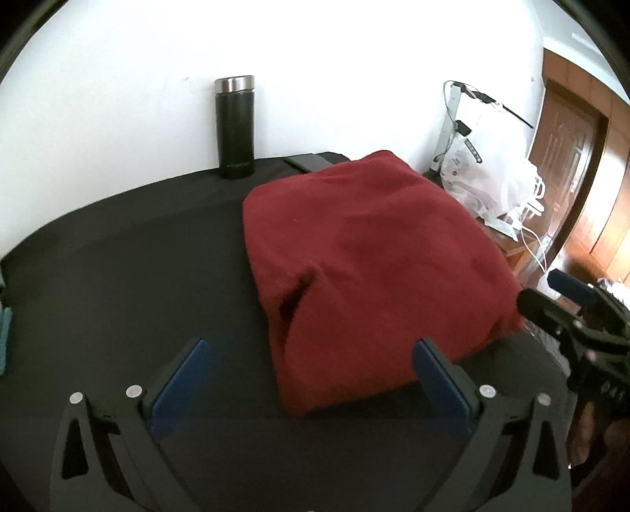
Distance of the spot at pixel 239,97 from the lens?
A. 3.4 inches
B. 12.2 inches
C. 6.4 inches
B
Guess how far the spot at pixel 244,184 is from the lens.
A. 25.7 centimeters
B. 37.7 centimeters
B
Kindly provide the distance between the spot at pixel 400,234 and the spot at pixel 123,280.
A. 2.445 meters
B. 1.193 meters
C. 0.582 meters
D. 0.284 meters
D
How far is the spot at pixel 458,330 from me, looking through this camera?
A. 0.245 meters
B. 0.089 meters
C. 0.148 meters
C
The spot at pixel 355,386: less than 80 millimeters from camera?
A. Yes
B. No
B
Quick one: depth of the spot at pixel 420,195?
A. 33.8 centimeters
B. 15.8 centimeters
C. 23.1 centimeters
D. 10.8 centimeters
C
